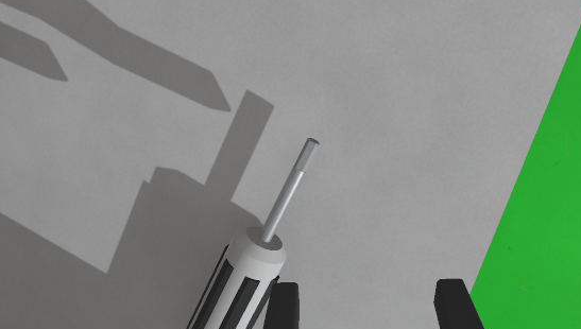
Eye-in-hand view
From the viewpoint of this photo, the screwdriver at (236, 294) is 0.163 m away.
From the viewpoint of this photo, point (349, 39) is 0.153 m away.
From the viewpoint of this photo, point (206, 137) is 0.174 m away.
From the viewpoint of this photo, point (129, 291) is 0.198 m away.
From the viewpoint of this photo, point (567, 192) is 0.148 m away.
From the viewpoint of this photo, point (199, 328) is 0.170 m away.
